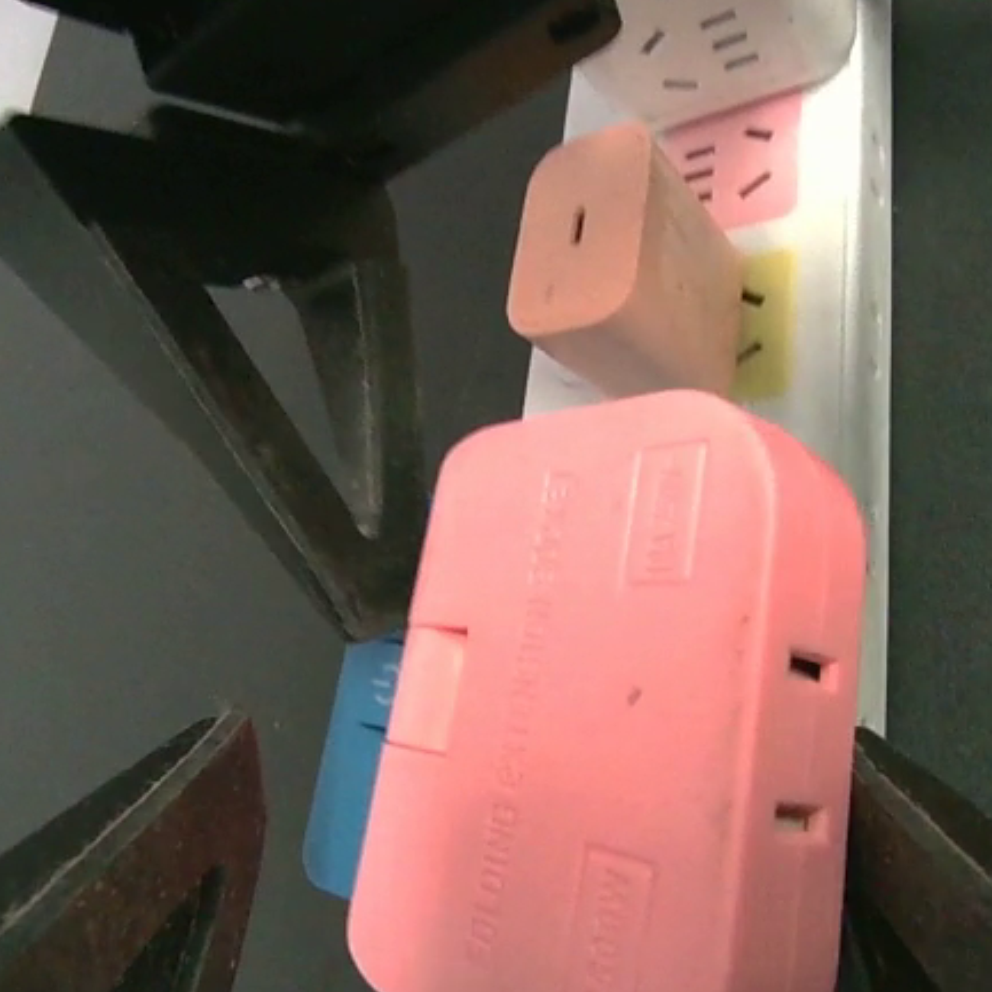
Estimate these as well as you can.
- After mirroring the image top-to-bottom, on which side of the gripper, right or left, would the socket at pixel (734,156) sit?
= right
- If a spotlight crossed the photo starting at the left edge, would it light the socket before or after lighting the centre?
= after
